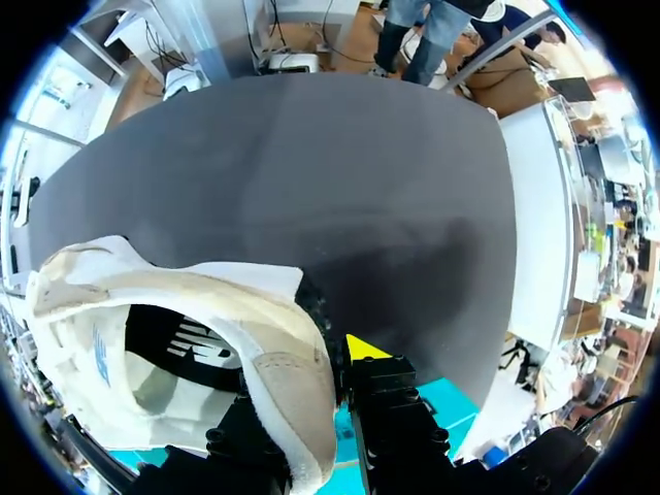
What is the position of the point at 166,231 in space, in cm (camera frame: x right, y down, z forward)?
(-27.0, -3.5, 29.2)

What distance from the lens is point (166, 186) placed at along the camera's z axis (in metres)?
0.284

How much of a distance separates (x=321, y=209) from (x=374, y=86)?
0.267 m

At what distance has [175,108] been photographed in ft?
0.874

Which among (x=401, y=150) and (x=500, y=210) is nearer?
(x=401, y=150)

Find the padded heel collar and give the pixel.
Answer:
[284,345]

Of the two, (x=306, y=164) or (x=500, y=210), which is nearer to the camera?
(x=306, y=164)

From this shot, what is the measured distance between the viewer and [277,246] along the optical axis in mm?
322

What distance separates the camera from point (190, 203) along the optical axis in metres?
0.294

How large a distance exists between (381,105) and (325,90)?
10.4 cm

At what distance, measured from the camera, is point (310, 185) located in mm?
320

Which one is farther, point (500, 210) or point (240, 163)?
point (500, 210)

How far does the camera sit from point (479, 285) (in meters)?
0.386

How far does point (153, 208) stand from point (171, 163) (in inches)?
3.33

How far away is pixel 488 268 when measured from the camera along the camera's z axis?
1.268 ft

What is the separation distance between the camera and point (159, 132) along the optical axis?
0.876 ft

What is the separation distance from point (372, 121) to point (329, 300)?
31.3cm

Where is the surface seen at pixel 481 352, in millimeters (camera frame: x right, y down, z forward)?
(388, 253, 410)
